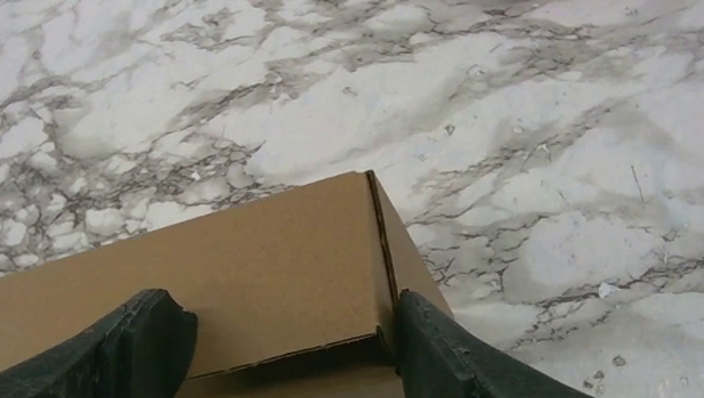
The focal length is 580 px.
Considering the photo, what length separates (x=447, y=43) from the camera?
15.97 inches

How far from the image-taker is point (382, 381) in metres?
0.147

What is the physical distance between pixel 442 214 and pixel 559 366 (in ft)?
0.351

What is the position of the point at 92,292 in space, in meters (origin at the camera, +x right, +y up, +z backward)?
(-0.082, -0.029, -0.174)

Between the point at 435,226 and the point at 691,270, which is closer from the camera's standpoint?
the point at 691,270

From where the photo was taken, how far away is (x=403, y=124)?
38.9 centimetres

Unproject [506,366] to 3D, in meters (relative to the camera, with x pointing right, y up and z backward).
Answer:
(0.025, -0.027, -0.095)

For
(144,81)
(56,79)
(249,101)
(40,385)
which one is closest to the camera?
(40,385)

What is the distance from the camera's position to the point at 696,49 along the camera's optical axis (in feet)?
1.159

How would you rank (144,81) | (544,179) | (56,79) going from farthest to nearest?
(56,79), (144,81), (544,179)

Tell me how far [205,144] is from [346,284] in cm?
31.4

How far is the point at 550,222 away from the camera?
1.097 ft

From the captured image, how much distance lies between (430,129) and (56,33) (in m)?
0.392

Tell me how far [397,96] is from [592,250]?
16.0 centimetres

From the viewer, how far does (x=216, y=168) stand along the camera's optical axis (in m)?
0.420

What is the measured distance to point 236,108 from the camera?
438 millimetres

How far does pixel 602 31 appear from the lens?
37.5cm

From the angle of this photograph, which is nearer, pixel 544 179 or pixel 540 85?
pixel 544 179

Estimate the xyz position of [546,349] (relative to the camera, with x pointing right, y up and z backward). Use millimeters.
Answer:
(101, -79, -307)

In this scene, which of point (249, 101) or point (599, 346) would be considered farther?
point (249, 101)

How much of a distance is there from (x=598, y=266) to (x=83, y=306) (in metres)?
0.259

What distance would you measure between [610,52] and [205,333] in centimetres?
31.9

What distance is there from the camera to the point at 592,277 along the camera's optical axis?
1.035 ft
